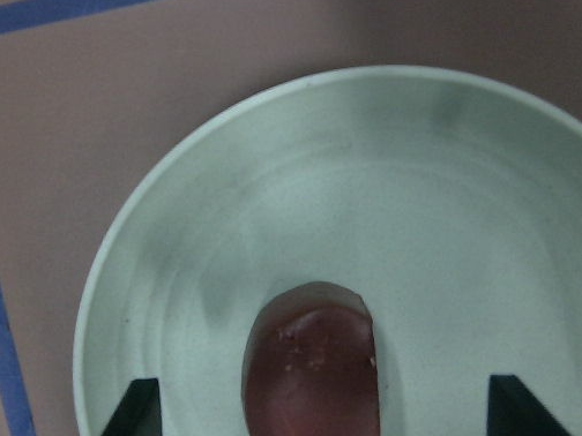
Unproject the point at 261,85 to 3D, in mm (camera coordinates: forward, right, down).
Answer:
(185, -10, -46)

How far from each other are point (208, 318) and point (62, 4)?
123 mm

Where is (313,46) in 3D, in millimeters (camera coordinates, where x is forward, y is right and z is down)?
(183, 8, -59)

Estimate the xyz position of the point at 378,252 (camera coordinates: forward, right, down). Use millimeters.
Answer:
(188, 30, 12)

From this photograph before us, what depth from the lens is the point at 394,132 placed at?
0.178 m

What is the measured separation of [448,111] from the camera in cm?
17.2

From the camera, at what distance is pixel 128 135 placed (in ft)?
0.620

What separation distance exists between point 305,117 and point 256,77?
1.04 inches

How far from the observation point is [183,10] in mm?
183

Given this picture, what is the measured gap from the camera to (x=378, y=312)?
0.190 m

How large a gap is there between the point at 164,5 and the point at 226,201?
72mm

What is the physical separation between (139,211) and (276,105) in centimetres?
5.5

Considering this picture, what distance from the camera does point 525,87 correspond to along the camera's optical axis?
0.183m

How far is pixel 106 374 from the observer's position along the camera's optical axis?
0.597ft

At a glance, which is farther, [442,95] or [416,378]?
[416,378]

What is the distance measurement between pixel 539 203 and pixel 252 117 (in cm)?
10.0

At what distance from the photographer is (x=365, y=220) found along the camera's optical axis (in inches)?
7.34

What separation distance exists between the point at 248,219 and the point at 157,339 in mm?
53

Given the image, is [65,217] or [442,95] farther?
[65,217]

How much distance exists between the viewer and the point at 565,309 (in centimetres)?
18.6
